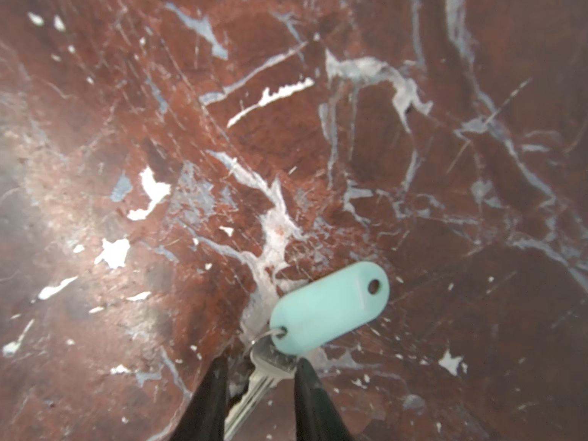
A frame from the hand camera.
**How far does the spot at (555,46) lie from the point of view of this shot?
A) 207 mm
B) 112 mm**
B

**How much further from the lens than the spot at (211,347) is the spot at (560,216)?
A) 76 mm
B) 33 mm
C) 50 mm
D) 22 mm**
B

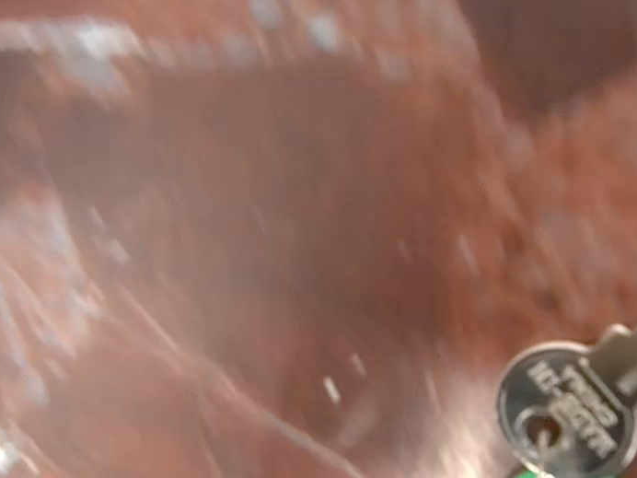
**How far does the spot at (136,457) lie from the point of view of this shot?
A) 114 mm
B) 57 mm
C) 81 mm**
A

